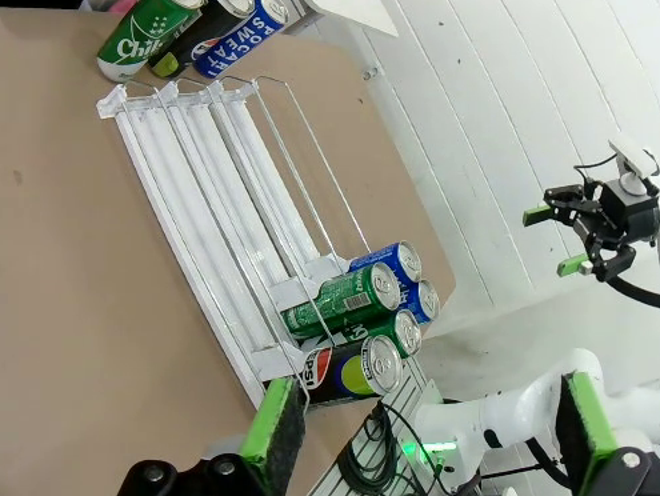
> How far does pixel 186,278 lie from the point of view of this shot? Give it in mm. Answer in JSON.
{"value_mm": 467}
> For pixel 223,235 and pixel 116,450, how much farther from the camera is the first? Give it in mm. Answer in JSON.
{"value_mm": 177}
> How much farther than pixel 595,62 is pixel 515,323 from the camera? Give it in mm. Answer in JSON.
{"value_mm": 410}
> depth from camera for pixel 451,356
Give it in mm. Answer in JSON.
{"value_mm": 2045}
